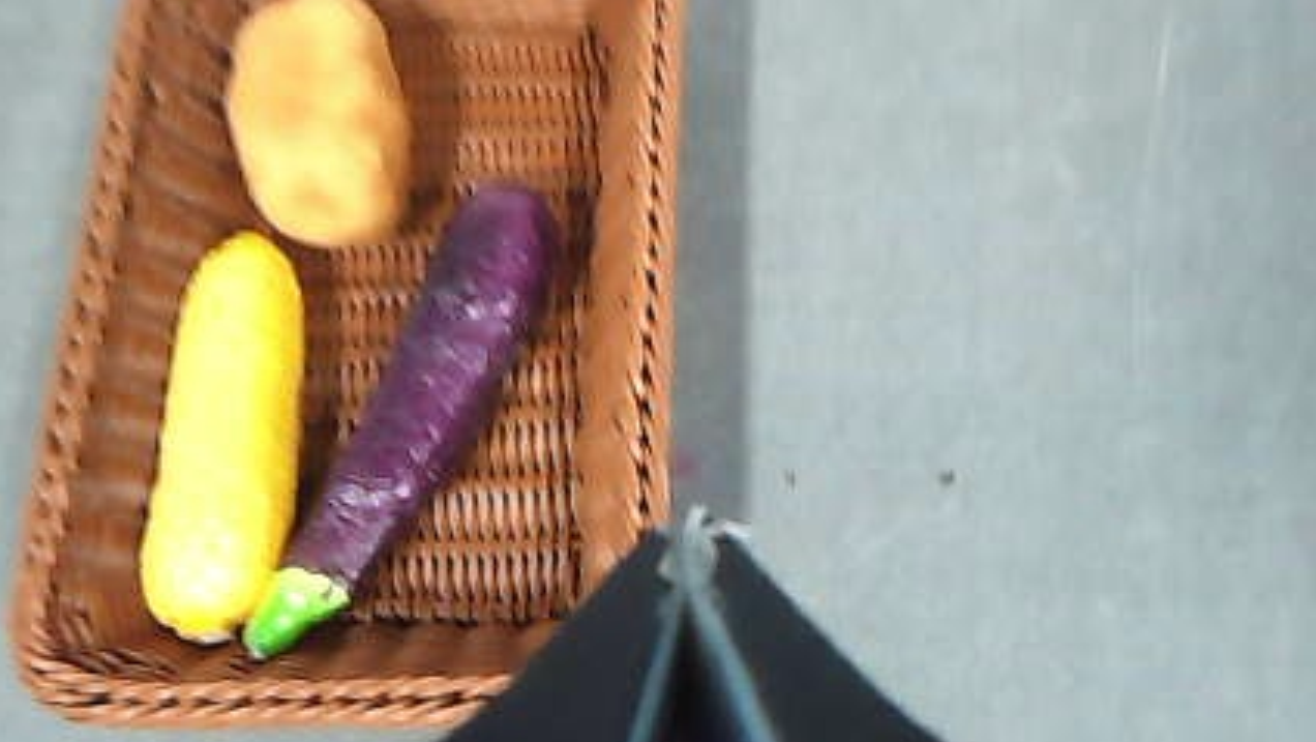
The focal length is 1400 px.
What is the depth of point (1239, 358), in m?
0.481
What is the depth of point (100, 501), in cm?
44.0
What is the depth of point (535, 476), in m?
0.472
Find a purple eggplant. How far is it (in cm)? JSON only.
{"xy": [485, 287], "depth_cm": 45.1}
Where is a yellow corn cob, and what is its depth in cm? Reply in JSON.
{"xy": [225, 488], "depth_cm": 43.0}
